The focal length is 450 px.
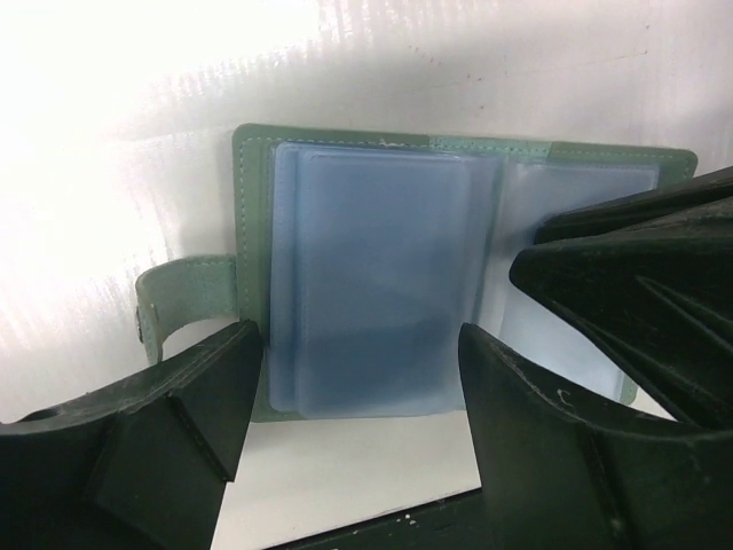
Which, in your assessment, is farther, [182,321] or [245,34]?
[182,321]

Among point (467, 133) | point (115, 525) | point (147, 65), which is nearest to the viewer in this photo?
point (115, 525)

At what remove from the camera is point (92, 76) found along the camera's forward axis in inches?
4.78

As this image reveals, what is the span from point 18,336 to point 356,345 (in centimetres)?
10.8

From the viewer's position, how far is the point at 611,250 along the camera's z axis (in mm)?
114

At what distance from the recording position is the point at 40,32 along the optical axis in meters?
0.117

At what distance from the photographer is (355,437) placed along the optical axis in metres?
0.177

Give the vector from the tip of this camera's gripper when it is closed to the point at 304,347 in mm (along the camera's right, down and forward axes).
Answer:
(-16, 9, 5)

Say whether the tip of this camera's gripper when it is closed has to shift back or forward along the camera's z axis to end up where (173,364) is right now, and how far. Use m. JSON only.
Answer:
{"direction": "back", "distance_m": 0.049}

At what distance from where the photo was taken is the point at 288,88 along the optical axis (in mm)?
130

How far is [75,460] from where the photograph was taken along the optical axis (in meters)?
0.058

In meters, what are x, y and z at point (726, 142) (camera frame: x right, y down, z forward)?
(0.133, -0.048, 0.160)

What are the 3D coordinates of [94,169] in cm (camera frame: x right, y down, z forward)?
(-7.7, -3.0, 12.9)

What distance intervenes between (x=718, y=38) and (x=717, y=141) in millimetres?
34

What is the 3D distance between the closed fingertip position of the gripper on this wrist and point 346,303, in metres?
0.007

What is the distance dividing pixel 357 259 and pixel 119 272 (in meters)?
0.074

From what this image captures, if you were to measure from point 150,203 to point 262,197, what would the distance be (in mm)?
33

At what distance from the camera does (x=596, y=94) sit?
0.145 m

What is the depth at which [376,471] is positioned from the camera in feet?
0.608

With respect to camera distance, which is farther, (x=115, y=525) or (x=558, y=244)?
(x=558, y=244)

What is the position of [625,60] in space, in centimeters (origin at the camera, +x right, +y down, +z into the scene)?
(8.6, -6.9, 14.3)

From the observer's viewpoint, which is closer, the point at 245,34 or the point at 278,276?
the point at 245,34

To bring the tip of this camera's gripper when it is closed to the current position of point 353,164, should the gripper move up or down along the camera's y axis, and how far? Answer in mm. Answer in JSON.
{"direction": "up", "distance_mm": 49}

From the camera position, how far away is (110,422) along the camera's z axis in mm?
67

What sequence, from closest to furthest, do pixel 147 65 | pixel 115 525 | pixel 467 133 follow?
pixel 115 525, pixel 147 65, pixel 467 133

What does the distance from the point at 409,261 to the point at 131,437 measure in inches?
3.93

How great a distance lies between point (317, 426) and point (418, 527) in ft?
0.252
